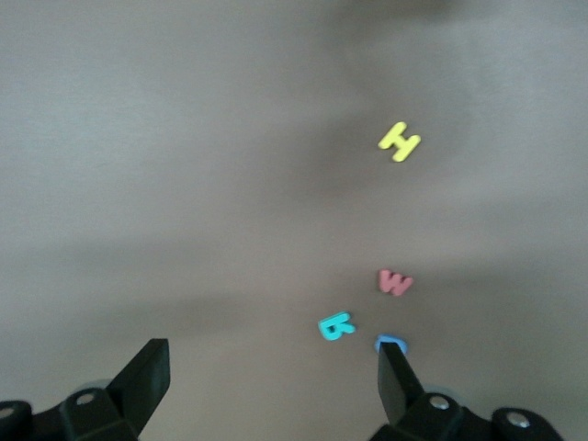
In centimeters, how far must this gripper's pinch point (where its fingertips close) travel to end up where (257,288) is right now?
23.3

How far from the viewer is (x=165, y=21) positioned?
1.125 ft

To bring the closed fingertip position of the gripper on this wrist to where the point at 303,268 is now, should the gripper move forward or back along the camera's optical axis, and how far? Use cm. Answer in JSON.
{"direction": "forward", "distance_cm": 22.8}

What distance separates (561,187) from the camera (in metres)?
0.385

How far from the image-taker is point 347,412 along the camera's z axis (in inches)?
16.80

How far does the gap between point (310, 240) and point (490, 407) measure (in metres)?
0.306

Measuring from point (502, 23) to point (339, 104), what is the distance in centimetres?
18.0

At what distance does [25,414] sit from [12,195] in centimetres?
34.2

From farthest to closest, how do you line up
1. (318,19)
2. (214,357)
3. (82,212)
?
(214,357) → (82,212) → (318,19)

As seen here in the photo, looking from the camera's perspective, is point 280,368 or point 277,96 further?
point 280,368

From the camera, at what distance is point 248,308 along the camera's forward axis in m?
0.399

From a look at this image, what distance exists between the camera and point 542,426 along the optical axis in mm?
93

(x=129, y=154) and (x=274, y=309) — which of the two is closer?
(x=129, y=154)

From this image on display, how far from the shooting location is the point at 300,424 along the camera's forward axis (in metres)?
0.428

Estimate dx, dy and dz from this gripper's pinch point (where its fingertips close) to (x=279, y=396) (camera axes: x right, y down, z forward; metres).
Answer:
(-0.010, 0.142, 0.256)

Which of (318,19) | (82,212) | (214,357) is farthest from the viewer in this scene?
(214,357)

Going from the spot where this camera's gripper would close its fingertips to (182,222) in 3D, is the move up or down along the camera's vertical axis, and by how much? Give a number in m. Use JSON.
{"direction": "up", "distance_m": 0.064}

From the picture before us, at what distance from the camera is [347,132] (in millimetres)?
367

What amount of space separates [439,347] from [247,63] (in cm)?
37.8

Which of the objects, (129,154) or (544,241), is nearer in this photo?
(129,154)

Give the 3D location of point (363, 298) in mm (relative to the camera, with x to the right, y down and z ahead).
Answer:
(75, 83, 401)

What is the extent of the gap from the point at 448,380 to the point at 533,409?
11.6 centimetres

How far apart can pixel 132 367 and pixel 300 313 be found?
286 millimetres

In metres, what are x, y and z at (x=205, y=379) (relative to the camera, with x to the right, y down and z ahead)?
(-0.107, 0.181, 0.414)

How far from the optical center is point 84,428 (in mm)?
97

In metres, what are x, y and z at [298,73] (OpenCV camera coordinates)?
(0.001, -0.151, 0.355)

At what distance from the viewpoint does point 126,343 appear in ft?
1.320
